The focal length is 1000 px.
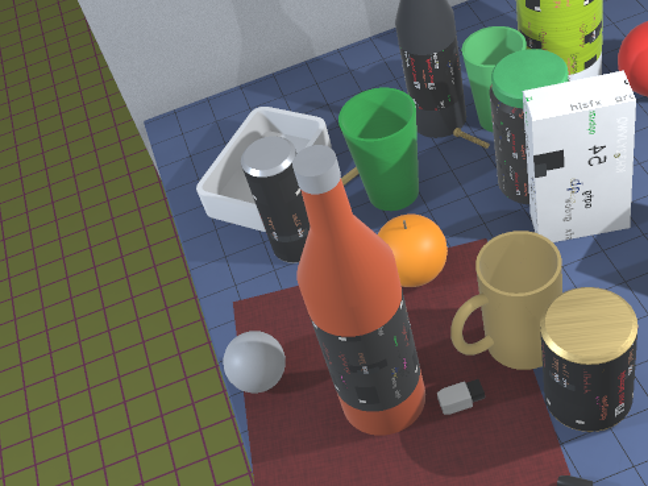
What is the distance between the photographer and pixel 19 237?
84.86 inches

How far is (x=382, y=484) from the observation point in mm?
838

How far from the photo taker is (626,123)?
0.861 m

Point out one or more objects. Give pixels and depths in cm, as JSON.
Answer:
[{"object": "mug", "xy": [507, 311], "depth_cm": 82.3}, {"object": "can", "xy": [589, 357], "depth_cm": 75.1}, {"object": "box", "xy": [580, 156], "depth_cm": 88.6}]

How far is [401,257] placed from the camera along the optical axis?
36.43 inches

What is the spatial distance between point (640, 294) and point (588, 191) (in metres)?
0.106

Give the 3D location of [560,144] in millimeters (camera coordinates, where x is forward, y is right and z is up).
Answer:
(874, 207, 86)

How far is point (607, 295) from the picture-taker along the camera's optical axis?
0.784 meters

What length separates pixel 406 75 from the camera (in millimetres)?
1056

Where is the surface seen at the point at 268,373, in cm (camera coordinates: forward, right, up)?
(89.0, -5.0, -11.7)

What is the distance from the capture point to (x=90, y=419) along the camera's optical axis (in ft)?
5.907

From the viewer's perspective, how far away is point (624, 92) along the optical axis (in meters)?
0.850

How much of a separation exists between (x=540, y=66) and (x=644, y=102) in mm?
207

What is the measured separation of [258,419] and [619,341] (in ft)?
1.094
